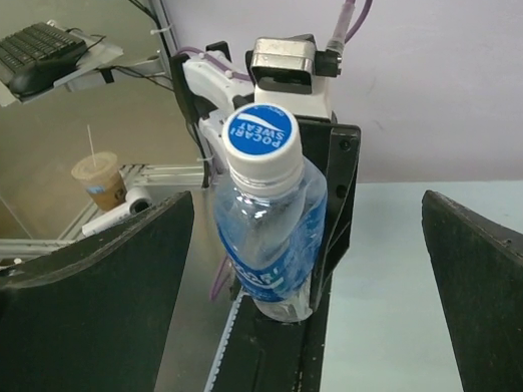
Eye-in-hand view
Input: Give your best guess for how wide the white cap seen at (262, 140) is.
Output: Something like 0.030m.
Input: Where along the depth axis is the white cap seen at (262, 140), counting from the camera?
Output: 0.152m.
